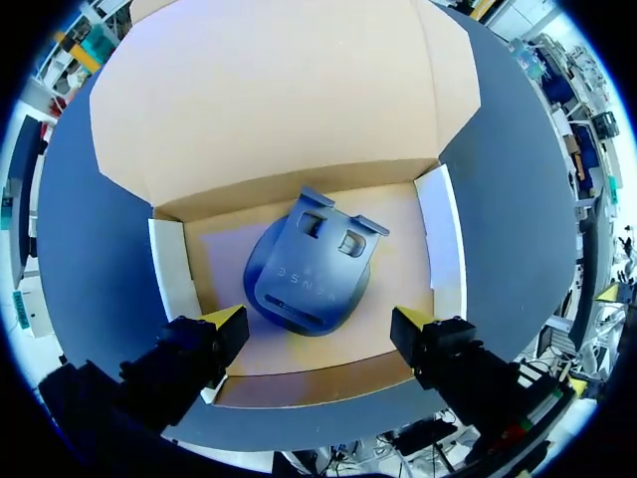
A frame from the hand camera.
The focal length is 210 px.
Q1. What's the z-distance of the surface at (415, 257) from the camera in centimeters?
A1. 14.8cm

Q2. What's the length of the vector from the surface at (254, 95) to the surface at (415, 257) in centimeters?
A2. 15.0cm

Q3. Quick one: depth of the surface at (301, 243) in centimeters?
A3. 12.2cm

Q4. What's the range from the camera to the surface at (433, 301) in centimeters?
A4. 14.9cm

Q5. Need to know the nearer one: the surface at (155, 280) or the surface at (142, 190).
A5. the surface at (142, 190)

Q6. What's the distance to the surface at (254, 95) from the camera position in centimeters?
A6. 8.0cm

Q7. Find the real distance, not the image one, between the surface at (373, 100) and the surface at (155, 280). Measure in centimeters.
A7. 20.6cm

